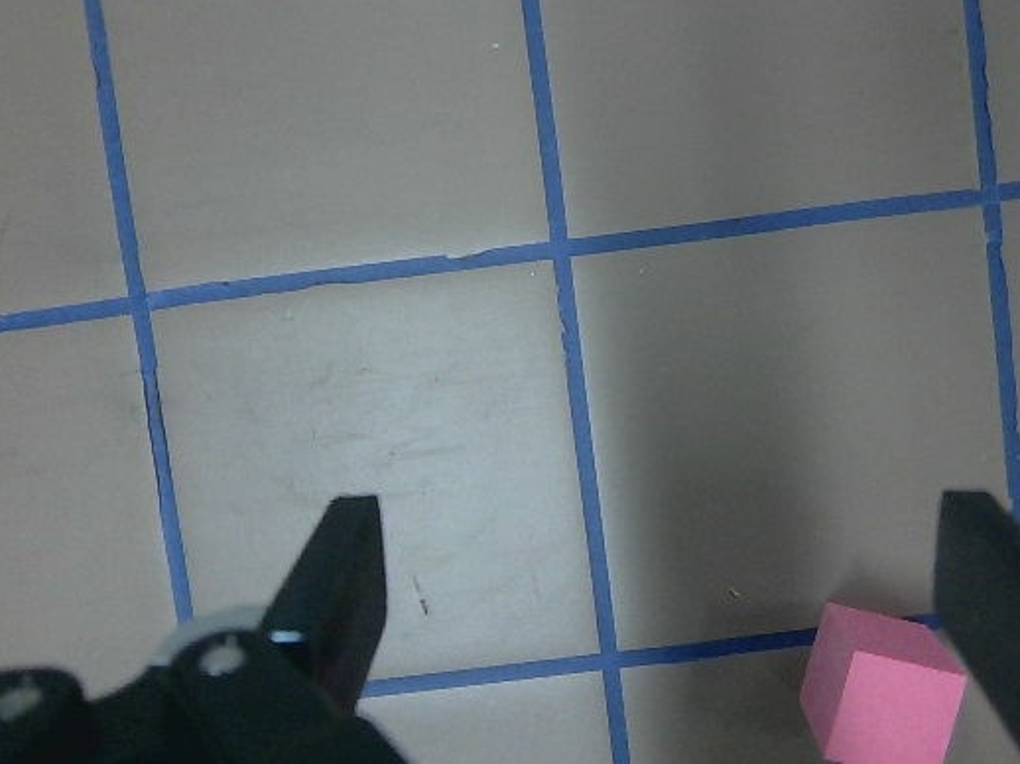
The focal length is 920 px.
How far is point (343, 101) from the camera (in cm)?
50.6
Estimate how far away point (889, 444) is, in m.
0.52
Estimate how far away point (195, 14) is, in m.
0.50
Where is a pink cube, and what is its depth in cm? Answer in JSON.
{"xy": [881, 709], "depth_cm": 46.4}
